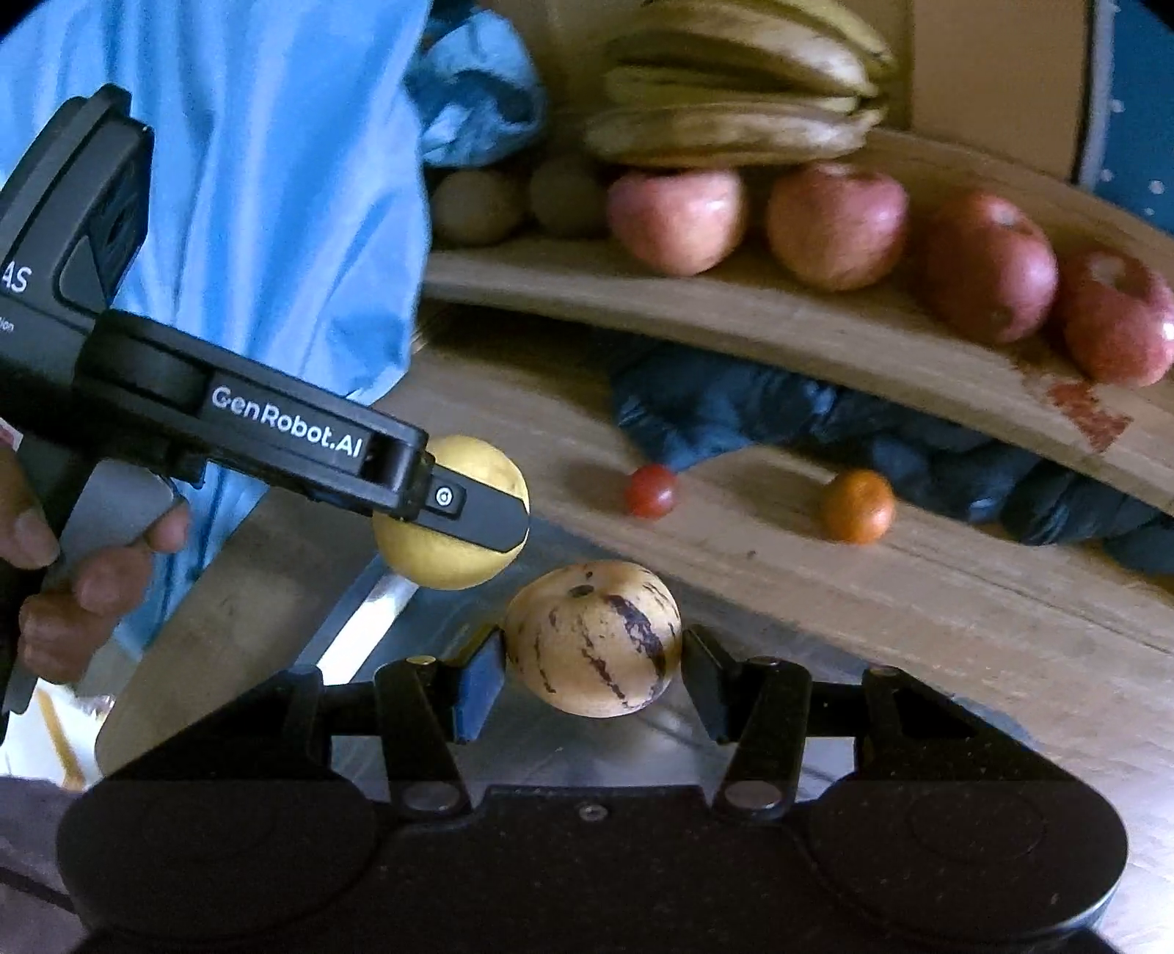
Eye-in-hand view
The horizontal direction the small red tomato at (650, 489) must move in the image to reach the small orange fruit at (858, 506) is right.
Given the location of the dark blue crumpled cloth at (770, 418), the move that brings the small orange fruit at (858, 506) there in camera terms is 30 mm to the left, 40 mm up and 26 mm forward.
